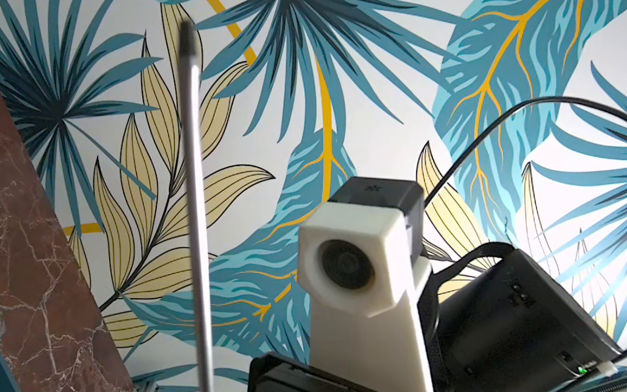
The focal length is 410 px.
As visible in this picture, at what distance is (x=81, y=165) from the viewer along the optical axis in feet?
2.016

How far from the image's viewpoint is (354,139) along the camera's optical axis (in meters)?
0.675

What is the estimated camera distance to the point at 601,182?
29.14 inches

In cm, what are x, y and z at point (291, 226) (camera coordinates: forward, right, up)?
(67.8, -4.1, -4.8)

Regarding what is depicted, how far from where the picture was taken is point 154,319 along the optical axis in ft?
2.189

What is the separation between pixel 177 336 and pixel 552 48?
71.3cm

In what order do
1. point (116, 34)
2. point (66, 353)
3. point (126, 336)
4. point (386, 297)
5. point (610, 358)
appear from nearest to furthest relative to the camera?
1. point (386, 297)
2. point (610, 358)
3. point (66, 353)
4. point (116, 34)
5. point (126, 336)

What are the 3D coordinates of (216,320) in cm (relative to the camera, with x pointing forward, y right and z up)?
(68.3, -17.0, -20.5)

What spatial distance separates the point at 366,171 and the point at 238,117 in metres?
0.217

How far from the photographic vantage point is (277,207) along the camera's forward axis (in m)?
0.669

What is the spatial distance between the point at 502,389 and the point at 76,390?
0.475m

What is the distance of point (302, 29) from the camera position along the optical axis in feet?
2.117

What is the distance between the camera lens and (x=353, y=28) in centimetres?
65.6

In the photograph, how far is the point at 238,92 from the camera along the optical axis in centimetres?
64.0

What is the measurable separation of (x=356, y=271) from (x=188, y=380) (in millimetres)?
660

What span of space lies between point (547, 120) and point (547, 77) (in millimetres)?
57

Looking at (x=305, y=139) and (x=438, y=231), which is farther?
(x=438, y=231)

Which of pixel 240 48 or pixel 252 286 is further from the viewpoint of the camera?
pixel 252 286

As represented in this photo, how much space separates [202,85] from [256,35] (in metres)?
0.108

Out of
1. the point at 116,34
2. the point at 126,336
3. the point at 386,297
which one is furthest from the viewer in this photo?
the point at 126,336

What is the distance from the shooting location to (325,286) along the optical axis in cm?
15.7

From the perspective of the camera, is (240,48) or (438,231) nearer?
(240,48)

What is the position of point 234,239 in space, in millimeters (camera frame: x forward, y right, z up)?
(667, -135, -69)
